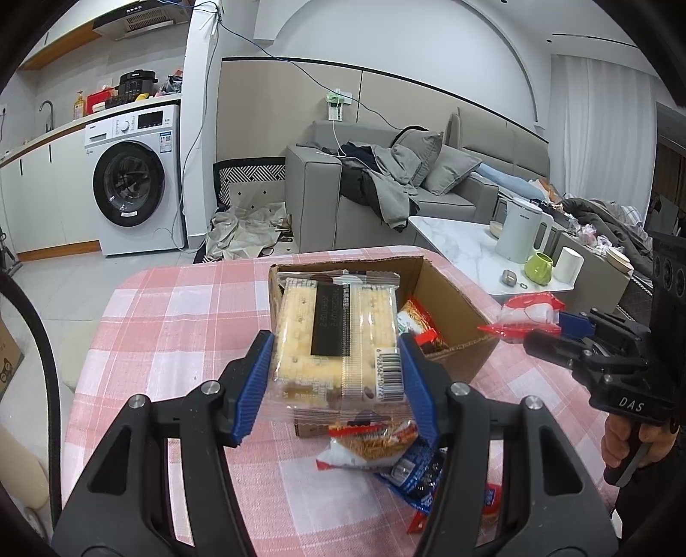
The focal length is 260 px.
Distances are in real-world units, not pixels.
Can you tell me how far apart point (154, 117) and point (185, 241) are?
3.126ft

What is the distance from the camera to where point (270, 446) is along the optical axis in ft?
0.856

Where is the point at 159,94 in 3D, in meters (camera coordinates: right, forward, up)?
(-1.282, 1.253, 1.266)

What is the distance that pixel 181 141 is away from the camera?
1.378m

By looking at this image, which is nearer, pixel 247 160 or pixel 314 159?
pixel 314 159

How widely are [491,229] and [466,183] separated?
1.111m

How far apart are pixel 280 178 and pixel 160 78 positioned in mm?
1706

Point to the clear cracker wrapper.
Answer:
(338, 342)

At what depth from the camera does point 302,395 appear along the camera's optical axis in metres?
0.105

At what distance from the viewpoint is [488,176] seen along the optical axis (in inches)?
98.53

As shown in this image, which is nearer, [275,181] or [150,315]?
[150,315]

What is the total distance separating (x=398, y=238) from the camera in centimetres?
197.3

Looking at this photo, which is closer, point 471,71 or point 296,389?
point 296,389

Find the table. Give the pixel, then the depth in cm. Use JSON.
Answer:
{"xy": [180, 325], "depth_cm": 41.3}

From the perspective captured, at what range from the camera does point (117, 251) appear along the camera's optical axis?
1525mm

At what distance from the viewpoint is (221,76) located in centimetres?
188.2

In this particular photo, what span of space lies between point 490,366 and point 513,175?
3.997 metres

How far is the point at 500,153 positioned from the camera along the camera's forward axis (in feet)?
9.891

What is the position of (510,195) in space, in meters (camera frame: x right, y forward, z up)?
(1.701, 2.129, 0.740)
